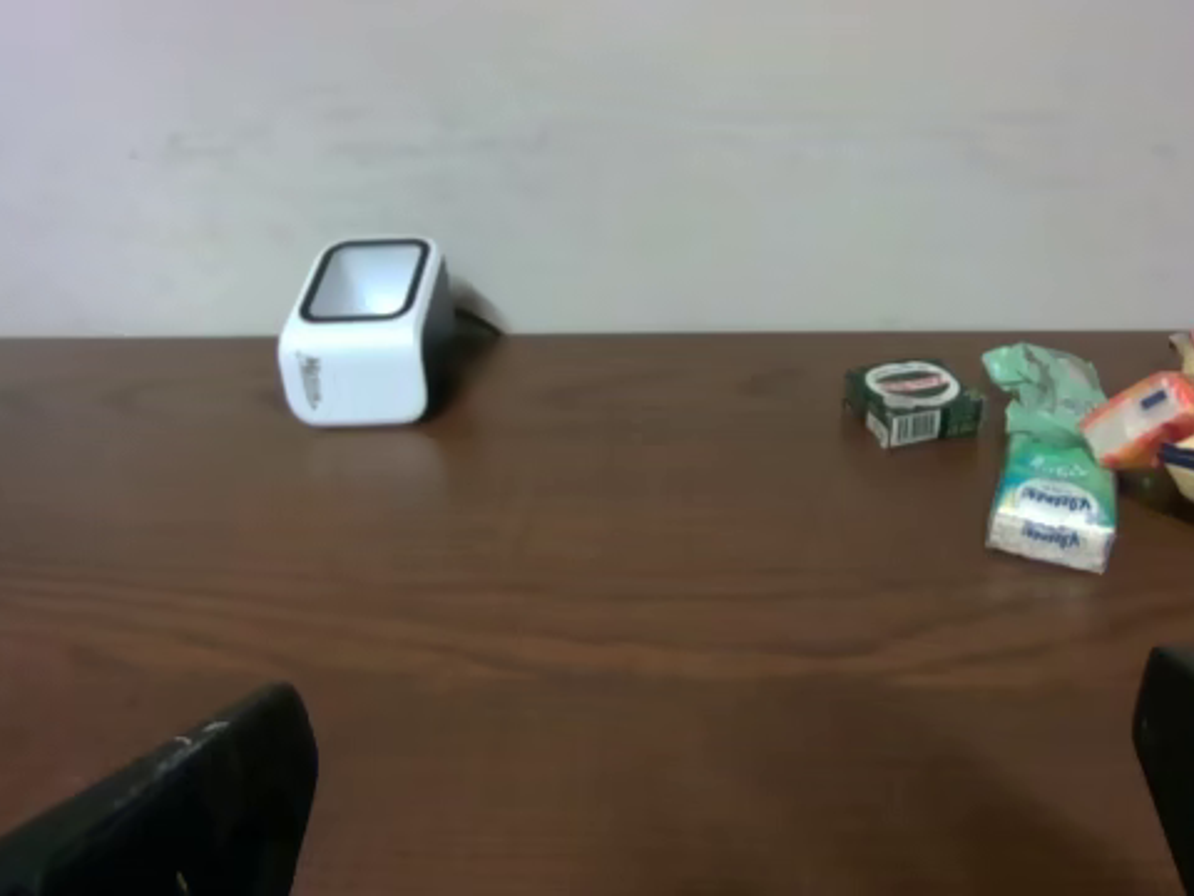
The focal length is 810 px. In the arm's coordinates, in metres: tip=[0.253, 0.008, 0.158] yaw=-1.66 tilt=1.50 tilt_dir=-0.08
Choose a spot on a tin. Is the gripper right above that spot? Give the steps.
Tin: pixel (914, 401)
Where the gripper would land: below the image
Offset right in the image ≈ 0.112 m
Offset up in the image ≈ 0.349 m
Image right, in the arm's axes = (cos(yaw), sin(yaw)) = (cos(-1.66), sin(-1.66)) = (-0.089, -0.996)
Image up, in the arm's axes = (-sin(yaw), cos(yaw)) = (0.996, -0.089)
Move = offset right × image right + offset up × image up = 0.112 × (-0.089, -0.996) + 0.349 × (0.996, -0.089) = (0.338, -0.143) m
Target = tip + move = (0.253, 0.008) + (0.338, -0.143) = (0.591, -0.135) m
Distance to move = √(0.338² + (-0.143)²) = 0.367 m
Lined up (within 0.02 m)? 0.367 ≥ 0.02, so no
